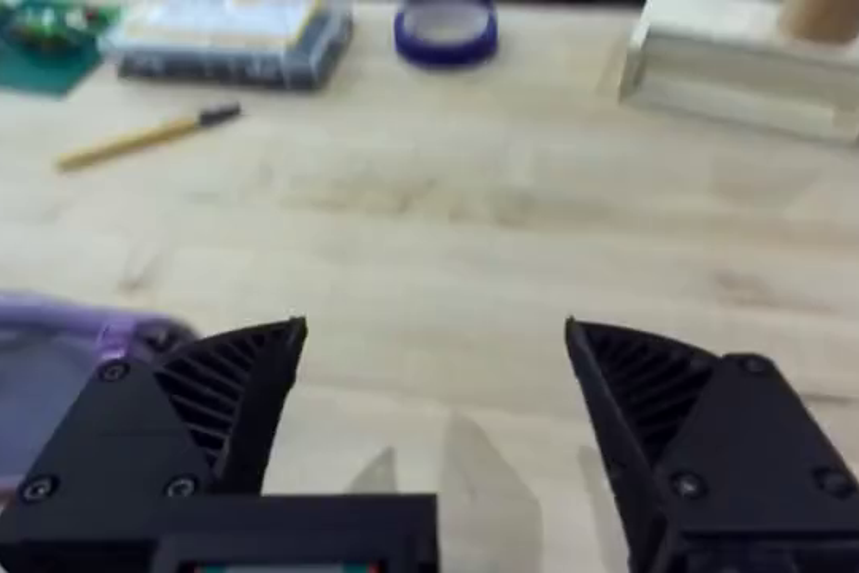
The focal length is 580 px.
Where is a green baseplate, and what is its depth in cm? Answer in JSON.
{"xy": [18, 70], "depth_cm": 54.0}
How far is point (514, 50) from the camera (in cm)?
54.1
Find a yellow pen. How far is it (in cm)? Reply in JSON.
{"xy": [212, 116], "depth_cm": 48.0}
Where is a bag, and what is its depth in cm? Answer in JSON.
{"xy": [11, 347], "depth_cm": 25.6}
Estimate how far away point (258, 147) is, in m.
0.464
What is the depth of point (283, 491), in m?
0.294
